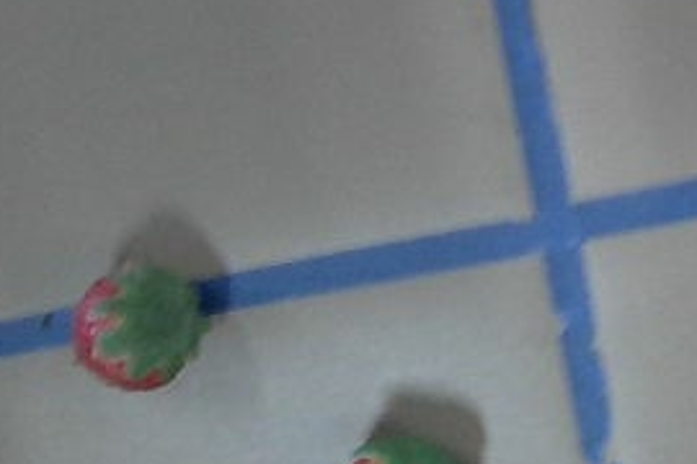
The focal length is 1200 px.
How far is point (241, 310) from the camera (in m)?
0.310
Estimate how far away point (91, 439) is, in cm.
32.6
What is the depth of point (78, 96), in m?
0.301
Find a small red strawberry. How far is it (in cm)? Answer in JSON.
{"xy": [138, 328], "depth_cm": 28.6}
